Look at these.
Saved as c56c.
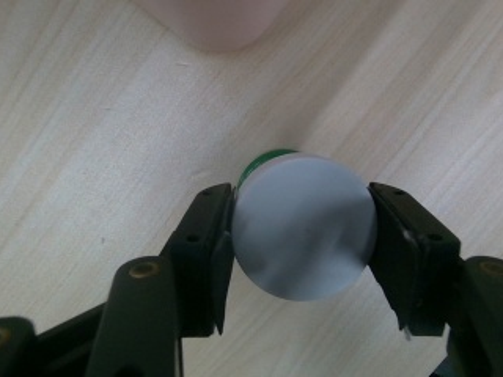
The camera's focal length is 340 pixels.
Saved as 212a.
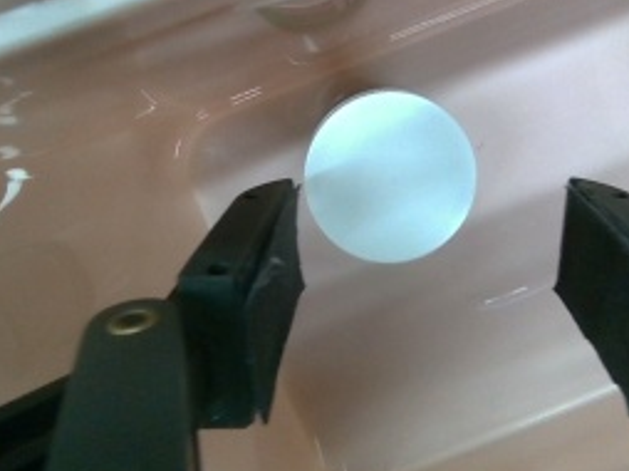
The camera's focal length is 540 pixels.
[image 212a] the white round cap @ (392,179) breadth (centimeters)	4.0
